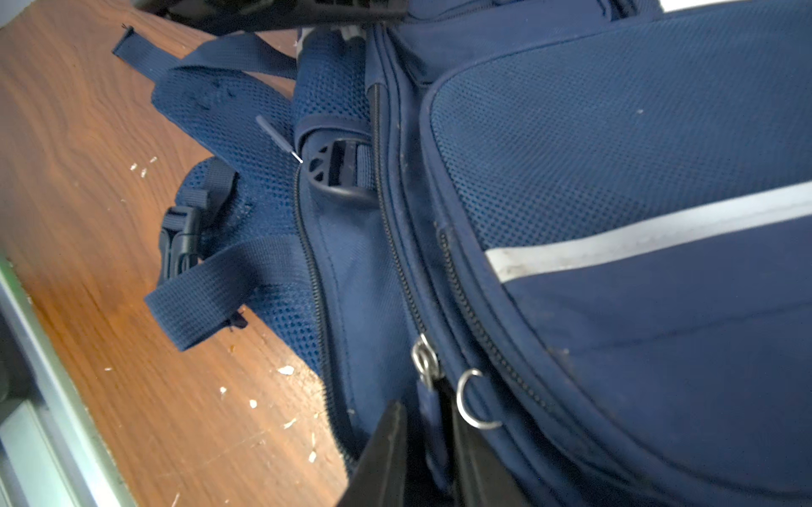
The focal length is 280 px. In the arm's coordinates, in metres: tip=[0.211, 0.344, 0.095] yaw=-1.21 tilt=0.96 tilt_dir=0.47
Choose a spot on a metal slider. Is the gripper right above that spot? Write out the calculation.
Metal slider: pixel (423, 358)
Spot straight below the gripper: (409, 412)
Error right in the image ≈ 0.007 m
Error up in the image ≈ 0.015 m
Image right, in the arm's axes = (cos(yaw), sin(yaw)) = (cos(-1.21), sin(-1.21)) = (0.353, -0.936)
Image up, in the arm's axes = (-sin(yaw), cos(yaw)) = (0.936, 0.353)
Move = error right × image right + error up × image up = 0.007 × (0.353, -0.936) + 0.015 × (0.936, 0.353) = (0.017, -0.001) m
Goal = tip + move = (0.211, 0.344) + (0.017, -0.001) = (0.228, 0.343) m
Distance to move = √(0.017² + (-0.001)²) = 0.017 m
Lined up (within 0.02 m)? 0.017 < 0.02, so yes
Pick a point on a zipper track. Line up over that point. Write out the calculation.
Zipper track: pixel (396, 246)
Spot straight below the gripper: (409, 412)
Error right in the image ≈ -0.001 m
Error up in the image ≈ 0.048 m
Image right, in the arm's axes = (cos(yaw), sin(yaw)) = (cos(-1.21), sin(-1.21)) = (0.353, -0.936)
Image up, in the arm's axes = (-sin(yaw), cos(yaw)) = (0.936, 0.353)
Move = error right × image right + error up × image up = -0.001 × (0.353, -0.936) + 0.048 × (0.936, 0.353) = (0.045, 0.018) m
Goal = tip + move = (0.211, 0.344) + (0.045, 0.018) = (0.256, 0.362) m
Distance to move = √(0.045² + 0.018²) = 0.048 m
Lined up before the move (within 0.02 m)? 0.048 ≥ 0.02, so no
